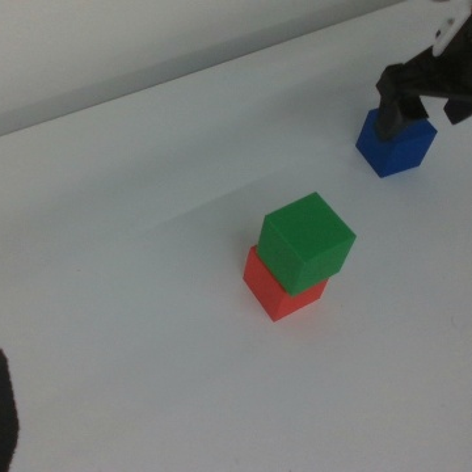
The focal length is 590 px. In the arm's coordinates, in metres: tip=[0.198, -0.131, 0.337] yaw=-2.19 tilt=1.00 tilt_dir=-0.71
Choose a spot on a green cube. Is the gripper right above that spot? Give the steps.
Green cube: pixel (308, 239)
Going straight down, the gripper lands: below the image
Gap right in the image ≈ 0.089 m
Gap up in the image ≈ 0.200 m
Image right, in the arm's axes = (cos(yaw), sin(yaw)) = (cos(-2.19), sin(-2.19)) = (-0.580, -0.814)
Image up, in the arm's axes = (-sin(yaw), cos(yaw)) = (0.814, -0.580)
Move = gap right * image right + gap up * image up = 0.089 * (-0.580, -0.814) + 0.200 * (0.814, -0.580) = (0.111, -0.188) m
Goal = tip + move = (0.198, -0.131) + (0.111, -0.188) = (0.309, -0.319) m
Distance to move = sqrt(0.111^2 + (-0.188)^2) = 0.218 m
Lined up (within 0.02 m)? 0.218 >= 0.02, so no
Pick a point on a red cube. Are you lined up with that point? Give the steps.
Red cube: pixel (277, 285)
Going straight down, the gripper lands: below the image
Gap right in the image ≈ 0.075 m
Gap up in the image ≈ 0.191 m
Image right, in the arm's axes = (cos(yaw), sin(yaw)) = (cos(-2.19), sin(-2.19)) = (-0.580, -0.814)
Image up, in the arm's axes = (-sin(yaw), cos(yaw)) = (0.814, -0.580)
Move = gap right * image right + gap up * image up = 0.075 * (-0.580, -0.814) + 0.191 * (0.814, -0.580) = (0.112, -0.172) m
Goal = tip + move = (0.198, -0.131) + (0.112, -0.172) = (0.310, -0.303) m
Distance to move = sqrt(0.112^2 + (-0.172)^2) = 0.205 m
Lined up (within 0.02 m)? 0.205 >= 0.02, so no
